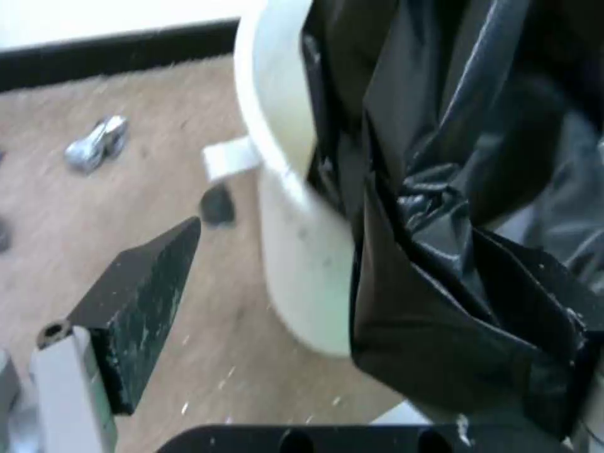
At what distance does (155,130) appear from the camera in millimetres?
517

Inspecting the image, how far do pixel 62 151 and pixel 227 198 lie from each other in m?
0.260

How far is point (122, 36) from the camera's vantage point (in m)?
0.514

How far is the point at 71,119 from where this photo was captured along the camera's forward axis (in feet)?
1.639

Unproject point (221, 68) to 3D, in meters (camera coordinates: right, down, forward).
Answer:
(-0.152, -0.231, 0.594)

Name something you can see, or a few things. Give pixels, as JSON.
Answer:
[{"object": "trash bin", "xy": [295, 207]}]

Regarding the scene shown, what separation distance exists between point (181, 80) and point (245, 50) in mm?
403

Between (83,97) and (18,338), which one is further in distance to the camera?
(83,97)

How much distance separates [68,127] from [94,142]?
59mm

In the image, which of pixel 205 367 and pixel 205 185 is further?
pixel 205 185

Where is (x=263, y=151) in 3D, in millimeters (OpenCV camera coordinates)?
(-22, -34, 185)

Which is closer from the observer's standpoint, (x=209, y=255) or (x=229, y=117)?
(x=209, y=255)

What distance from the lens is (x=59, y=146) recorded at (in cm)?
48.0

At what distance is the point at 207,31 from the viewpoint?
56.2 cm

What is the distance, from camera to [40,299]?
1.322 ft

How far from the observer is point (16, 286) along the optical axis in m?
0.405

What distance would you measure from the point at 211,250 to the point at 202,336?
0.313 ft

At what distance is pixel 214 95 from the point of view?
0.566 metres
